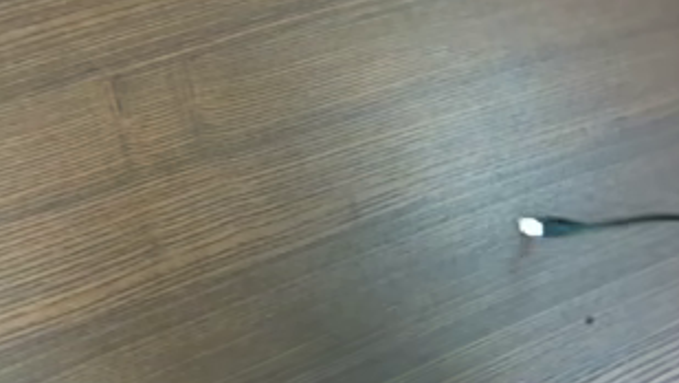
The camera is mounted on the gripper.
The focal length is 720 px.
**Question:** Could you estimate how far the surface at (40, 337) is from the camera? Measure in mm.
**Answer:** 292 mm.

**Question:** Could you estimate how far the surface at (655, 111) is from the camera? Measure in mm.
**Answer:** 475 mm.

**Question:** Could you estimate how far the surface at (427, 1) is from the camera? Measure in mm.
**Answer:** 401 mm.

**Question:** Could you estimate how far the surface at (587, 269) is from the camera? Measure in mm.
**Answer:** 440 mm.

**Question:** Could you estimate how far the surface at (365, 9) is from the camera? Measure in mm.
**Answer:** 382 mm.

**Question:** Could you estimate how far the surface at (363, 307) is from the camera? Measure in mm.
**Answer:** 369 mm.

